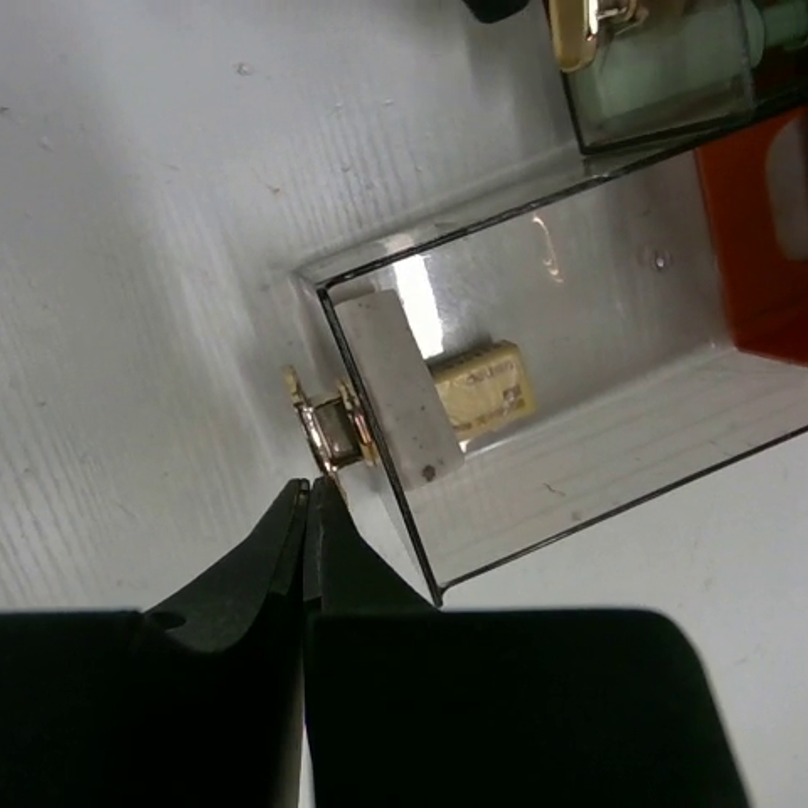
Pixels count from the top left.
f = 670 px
### Could a parallel gripper set to 2 inches close around the small yellow block?
yes

